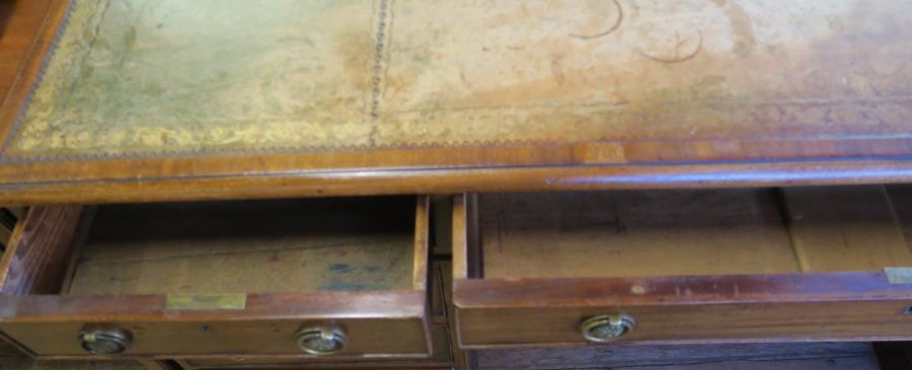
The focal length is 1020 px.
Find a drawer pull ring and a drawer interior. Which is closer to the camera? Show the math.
Drawer pull ring: pixel (607, 327), depth ≈ 98.0 cm
Drawer interior: pixel (246, 248), depth ≈ 114.0 cm
Compare the depths: 98.0 < 114.0
Closer to the camera: drawer pull ring
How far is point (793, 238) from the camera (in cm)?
111.2
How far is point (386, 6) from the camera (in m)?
1.174
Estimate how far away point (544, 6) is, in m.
1.166
